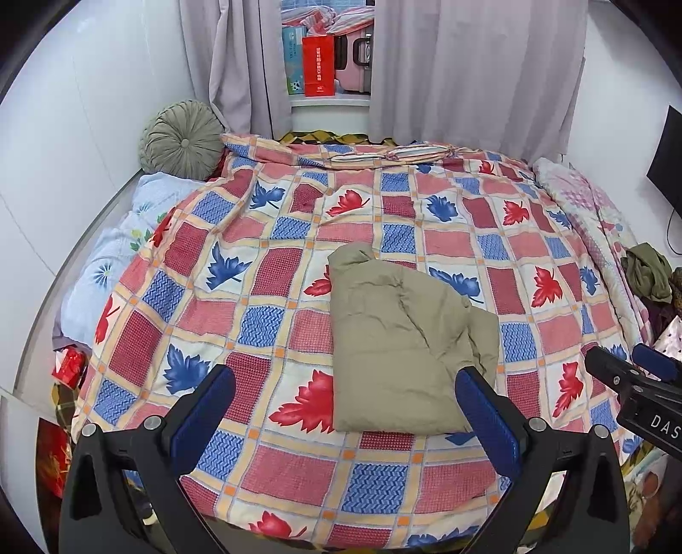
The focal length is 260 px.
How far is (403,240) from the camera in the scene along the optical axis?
27.16 inches

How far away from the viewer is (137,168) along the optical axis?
64.0 cm

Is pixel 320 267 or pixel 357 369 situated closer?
pixel 357 369

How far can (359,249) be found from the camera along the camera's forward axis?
50.9 centimetres

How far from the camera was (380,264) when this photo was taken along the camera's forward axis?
1.580 ft

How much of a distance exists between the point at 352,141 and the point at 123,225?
96.9 centimetres

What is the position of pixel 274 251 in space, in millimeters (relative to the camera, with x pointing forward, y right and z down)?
(646, -174, -102)

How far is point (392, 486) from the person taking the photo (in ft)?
1.132

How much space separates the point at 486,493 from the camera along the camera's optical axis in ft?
1.017

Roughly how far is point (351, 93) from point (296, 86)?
0.948 ft

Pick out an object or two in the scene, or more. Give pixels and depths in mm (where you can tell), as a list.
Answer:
- round green cushion (180,143): 724 mm
- patchwork leaf quilt (264,273): 607 mm
- red box (319,64)
- olive garment (405,345): 405 mm
- curtains (469,64)

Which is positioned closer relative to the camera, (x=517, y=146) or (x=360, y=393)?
(x=360, y=393)

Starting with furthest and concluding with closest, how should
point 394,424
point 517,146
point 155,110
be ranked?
point 517,146
point 155,110
point 394,424

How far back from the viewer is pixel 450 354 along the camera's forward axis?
1.316 feet

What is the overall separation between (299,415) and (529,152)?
1.487m

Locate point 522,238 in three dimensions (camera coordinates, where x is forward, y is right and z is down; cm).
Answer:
(67.7, 56.6, -16.9)

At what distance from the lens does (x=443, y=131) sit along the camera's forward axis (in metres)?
0.919

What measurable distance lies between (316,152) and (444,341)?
770mm
